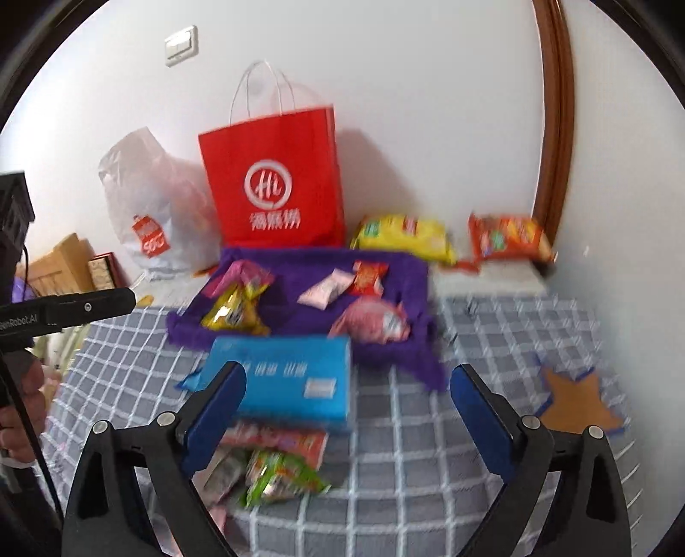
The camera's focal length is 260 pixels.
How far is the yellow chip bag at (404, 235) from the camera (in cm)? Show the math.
Real span ~ 18.0 cm
Endpoints: (358, 227), (452, 245)
Span in pixels = sqrt((452 - 358)**2 + (245 - 227)**2) = 96 px
Distance from the camera = focal length * real span / span in pixels = 260 * 18.0 / 96 = 48.8 cm
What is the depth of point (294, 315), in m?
0.37
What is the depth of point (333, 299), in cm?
39.2
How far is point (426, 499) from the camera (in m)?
0.17
